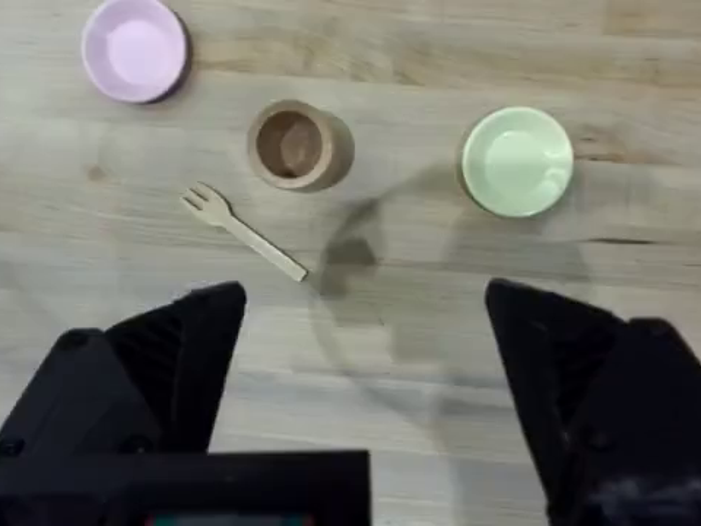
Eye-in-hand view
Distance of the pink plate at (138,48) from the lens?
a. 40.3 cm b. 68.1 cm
a.
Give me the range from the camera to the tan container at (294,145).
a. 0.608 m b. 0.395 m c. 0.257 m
b.
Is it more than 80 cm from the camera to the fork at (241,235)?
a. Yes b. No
b.
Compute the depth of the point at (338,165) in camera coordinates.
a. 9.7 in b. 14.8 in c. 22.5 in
b.
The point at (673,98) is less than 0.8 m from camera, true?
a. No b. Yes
b.
